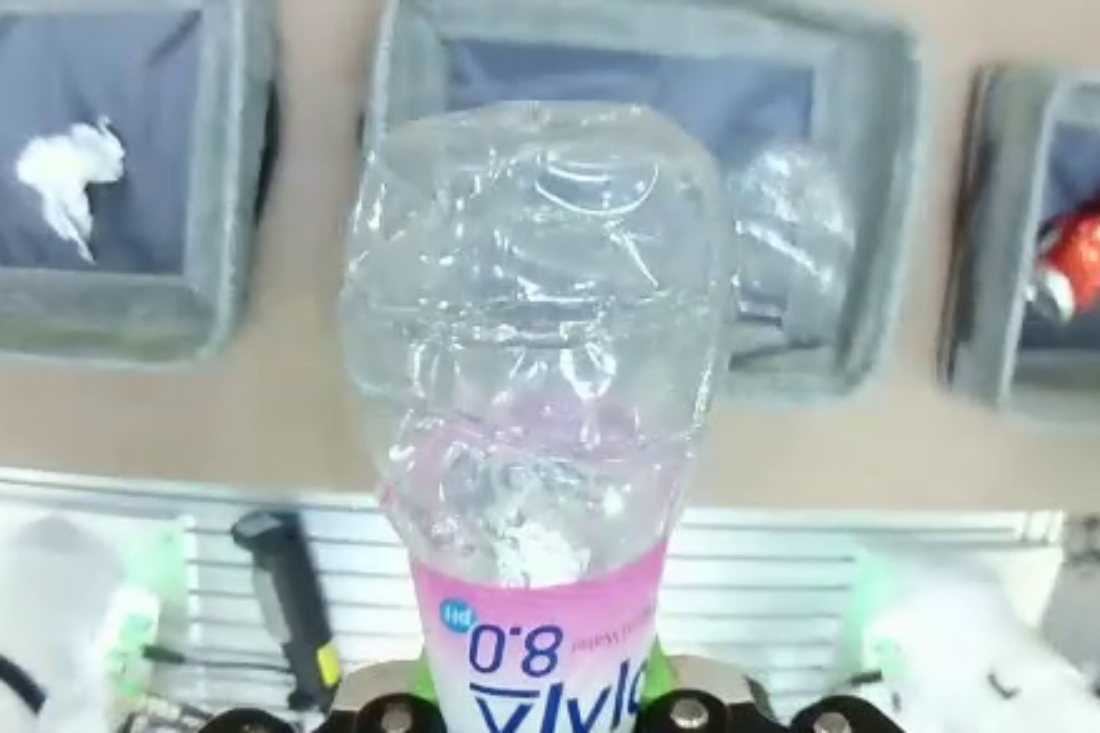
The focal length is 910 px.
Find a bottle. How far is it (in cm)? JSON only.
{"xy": [538, 292], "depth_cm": 9.0}
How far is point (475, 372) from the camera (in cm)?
9.0
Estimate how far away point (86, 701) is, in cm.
65.4
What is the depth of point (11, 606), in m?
0.61
